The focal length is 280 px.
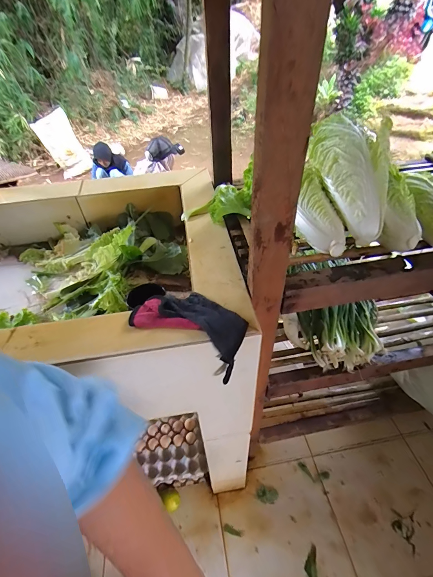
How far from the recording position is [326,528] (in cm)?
92.5

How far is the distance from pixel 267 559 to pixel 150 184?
1203mm

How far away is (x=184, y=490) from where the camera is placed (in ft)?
3.277

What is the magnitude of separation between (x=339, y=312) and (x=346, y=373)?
0.528ft

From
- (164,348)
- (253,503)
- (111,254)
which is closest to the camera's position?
(164,348)

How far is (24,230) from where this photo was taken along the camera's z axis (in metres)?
0.857

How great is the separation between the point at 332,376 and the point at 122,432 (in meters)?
0.621

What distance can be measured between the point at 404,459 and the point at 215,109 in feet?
4.305

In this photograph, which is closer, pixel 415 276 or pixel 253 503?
pixel 415 276

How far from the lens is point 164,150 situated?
1.671 meters

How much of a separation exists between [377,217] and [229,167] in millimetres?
433

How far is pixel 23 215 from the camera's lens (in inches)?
31.83

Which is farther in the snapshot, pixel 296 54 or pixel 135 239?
pixel 135 239

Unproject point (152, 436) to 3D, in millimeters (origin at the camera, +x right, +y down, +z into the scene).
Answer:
(-233, 537, 1032)

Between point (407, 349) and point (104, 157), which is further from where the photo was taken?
point (104, 157)

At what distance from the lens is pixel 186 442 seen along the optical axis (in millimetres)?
1017

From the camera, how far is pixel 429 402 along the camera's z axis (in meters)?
0.973

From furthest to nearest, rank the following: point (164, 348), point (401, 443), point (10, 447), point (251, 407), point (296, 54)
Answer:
point (401, 443)
point (251, 407)
point (164, 348)
point (296, 54)
point (10, 447)

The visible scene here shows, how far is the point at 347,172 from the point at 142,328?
44.7 cm

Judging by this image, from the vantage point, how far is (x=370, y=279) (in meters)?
0.512

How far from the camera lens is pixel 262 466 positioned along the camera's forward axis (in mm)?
1057

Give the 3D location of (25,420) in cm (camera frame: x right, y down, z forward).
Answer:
(-14.5, 10.0, 21.5)

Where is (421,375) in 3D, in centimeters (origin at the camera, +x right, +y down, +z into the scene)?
(70.5, 29.8, 97.7)
